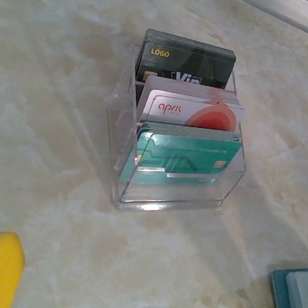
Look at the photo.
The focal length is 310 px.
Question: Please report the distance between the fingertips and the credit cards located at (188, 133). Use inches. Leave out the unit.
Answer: 5.8

